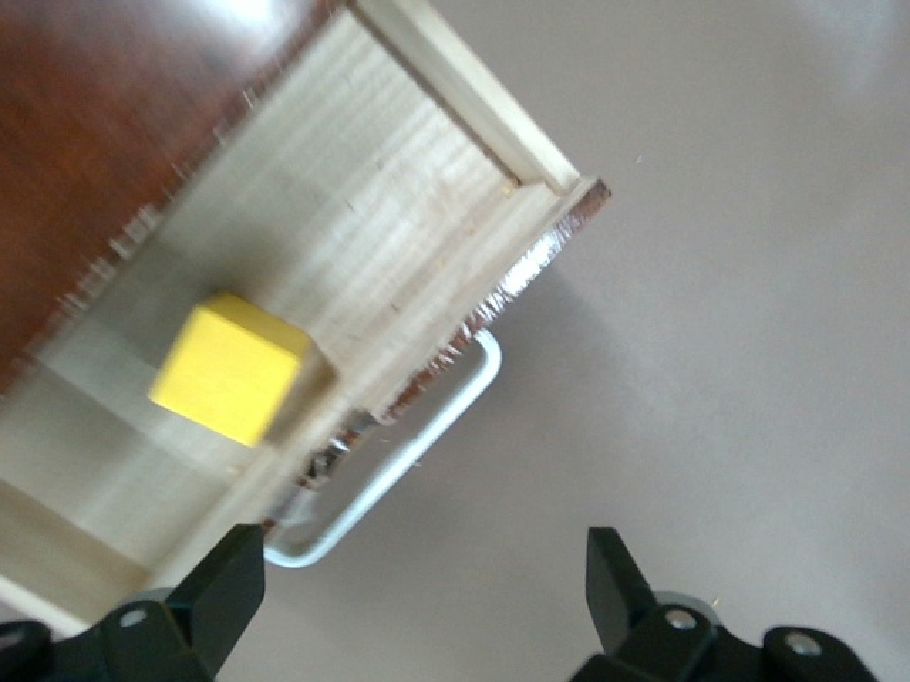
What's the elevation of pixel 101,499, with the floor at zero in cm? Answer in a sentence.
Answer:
It's 12.5 cm up.
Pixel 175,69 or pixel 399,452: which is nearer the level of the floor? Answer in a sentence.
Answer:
Pixel 399,452 is lower.
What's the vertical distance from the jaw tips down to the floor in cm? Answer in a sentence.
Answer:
The tips are 26.8 cm up.
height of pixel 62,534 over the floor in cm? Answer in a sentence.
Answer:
Its height is 13.5 cm.
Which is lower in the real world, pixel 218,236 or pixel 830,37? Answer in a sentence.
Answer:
Pixel 830,37 is lower.
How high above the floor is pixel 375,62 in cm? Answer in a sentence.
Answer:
It's 12.7 cm up.
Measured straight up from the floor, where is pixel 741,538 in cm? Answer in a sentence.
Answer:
It's 0.0 cm up.
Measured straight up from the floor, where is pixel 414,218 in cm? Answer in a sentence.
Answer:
It's 12.0 cm up.
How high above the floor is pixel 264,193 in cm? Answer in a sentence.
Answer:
It's 12.4 cm up.
